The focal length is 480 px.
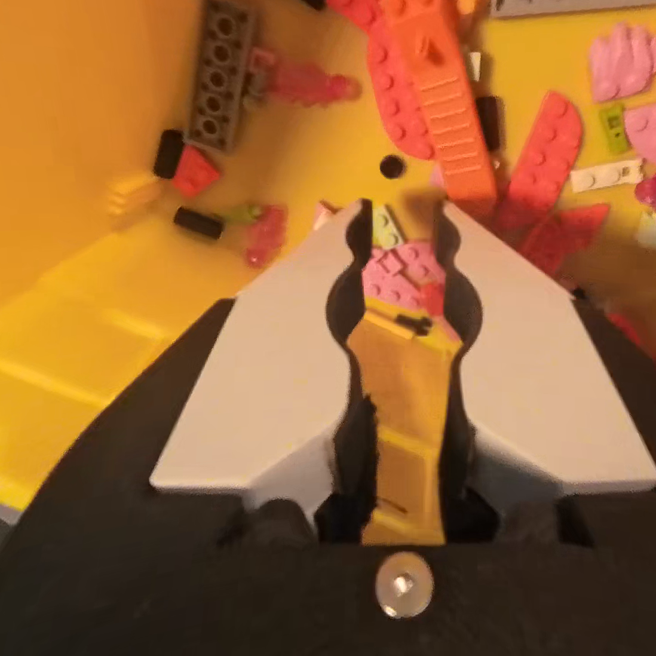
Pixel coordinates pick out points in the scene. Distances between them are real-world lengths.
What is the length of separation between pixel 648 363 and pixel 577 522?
0.032 meters

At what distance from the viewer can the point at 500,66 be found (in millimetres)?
130

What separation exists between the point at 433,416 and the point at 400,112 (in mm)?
105

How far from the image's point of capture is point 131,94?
0.139 m

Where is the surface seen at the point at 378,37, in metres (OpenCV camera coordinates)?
(0.016, -0.087, 0.132)

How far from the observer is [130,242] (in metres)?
0.178

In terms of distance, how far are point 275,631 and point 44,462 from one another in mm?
93

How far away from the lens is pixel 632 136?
0.128 m

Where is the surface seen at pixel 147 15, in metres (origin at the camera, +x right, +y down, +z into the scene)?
(-0.046, -0.082, 0.124)

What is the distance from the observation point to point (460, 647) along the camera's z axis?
0.049 metres

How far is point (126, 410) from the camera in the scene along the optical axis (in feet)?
0.268

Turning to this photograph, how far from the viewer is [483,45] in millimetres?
128

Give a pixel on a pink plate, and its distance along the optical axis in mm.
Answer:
(398, 272), 179 mm

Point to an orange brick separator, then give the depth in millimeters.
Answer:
(448, 92), 128 millimeters

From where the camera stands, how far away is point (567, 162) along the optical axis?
13.7 cm
